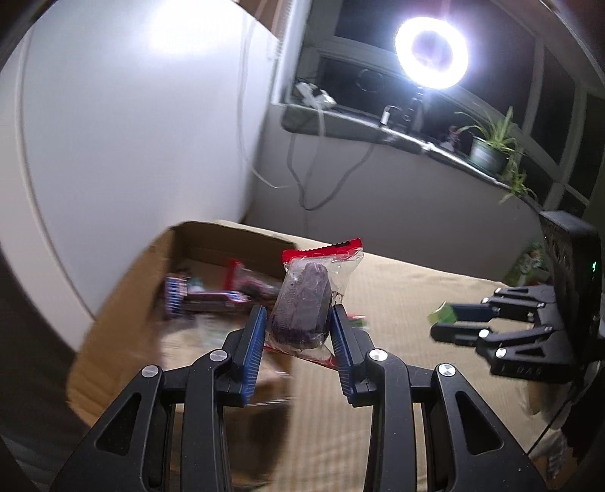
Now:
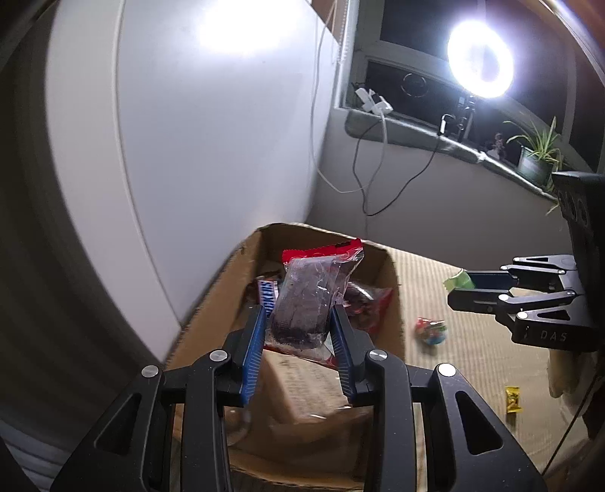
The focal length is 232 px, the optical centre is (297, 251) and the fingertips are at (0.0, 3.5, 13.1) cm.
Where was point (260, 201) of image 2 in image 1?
[178, 198]
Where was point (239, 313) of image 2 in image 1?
[153, 308]
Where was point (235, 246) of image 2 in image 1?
[145, 245]
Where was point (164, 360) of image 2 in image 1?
[80, 349]
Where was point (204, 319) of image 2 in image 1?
[114, 313]
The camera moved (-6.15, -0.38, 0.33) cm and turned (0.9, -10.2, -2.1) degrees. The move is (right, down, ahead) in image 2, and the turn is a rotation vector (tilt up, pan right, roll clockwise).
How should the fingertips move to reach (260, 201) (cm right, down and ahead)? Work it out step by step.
Same point in image 1: (178, 198)
Lens distortion: too large to triangulate
Depth ≈ 29.1 cm
Right of the camera = (x - centre x) × depth / focal length = (260 - 297) × 29.1 / 232 = -4.6 cm
Down from the camera = (y - centre y) × depth / focal length = (201 - 251) × 29.1 / 232 = -6.3 cm
Offset = (right, down, depth) - fingertips = (-4.6, -6.3, 29.1) - (0.0, 3.5, 13.1) = (-4.6, -9.8, 16.0) cm
Between the fingers? no
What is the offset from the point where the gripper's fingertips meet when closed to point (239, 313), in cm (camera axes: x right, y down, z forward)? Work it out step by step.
Same point in image 1: (153, 308)
Lens distortion: too large to triangulate
Depth ≈ 24.6 cm
Right of the camera ≈ -6.5 cm
Down from the camera ≈ 6.9 cm
Offset = (right, down, depth) - fingertips = (-6.5, 6.9, 24.6) - (0.0, 3.5, 13.1) = (-6.5, 3.4, 11.5) cm
Between the fingers? no
